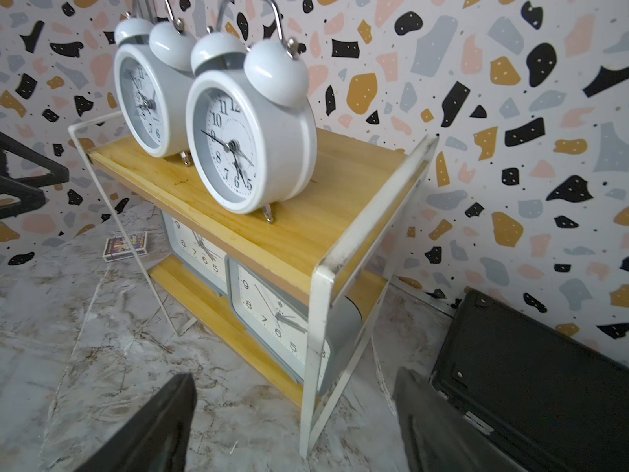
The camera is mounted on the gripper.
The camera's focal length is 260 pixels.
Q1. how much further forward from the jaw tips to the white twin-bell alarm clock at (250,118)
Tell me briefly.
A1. Approx. 0.086 m.

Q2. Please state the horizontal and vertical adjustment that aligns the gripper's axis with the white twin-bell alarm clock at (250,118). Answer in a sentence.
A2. It's 0.025 m left and 0.077 m up in the gripper's frame.

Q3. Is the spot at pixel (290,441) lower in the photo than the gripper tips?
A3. Yes.

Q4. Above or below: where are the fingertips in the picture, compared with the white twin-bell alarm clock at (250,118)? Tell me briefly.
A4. The fingertips appear below the white twin-bell alarm clock at (250,118) in the picture.

